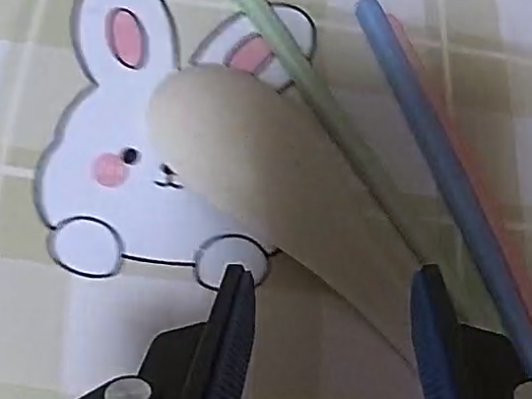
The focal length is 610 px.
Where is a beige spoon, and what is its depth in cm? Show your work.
Pixel: (253, 152)
Edge pixels: (273, 242), (342, 156)
Apparent size = sqrt((342 - 273)^2 + (242 - 156)^2) = 110 px
Real size ≈ 3.1 cm
Depth = focal length * real size / apparent size = 610 * 3.1 / 110 = 17.2 cm
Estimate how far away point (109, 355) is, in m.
0.134
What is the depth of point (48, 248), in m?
0.139
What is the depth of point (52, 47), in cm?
16.1
